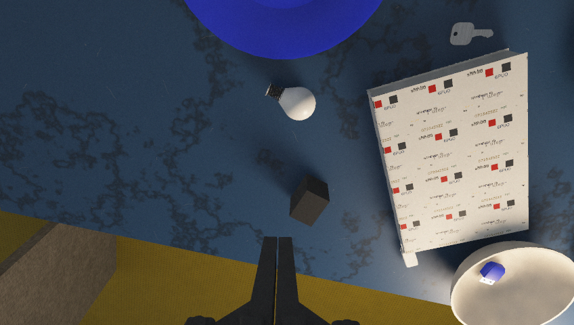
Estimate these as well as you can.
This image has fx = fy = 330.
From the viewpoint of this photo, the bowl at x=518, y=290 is 482 mm away.
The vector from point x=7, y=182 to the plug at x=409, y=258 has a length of 571 mm.
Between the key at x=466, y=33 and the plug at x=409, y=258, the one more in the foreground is the key.
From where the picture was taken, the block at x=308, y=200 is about 394 mm away.
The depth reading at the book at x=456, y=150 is 367 mm.
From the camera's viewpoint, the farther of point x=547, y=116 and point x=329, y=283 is point x=329, y=283.
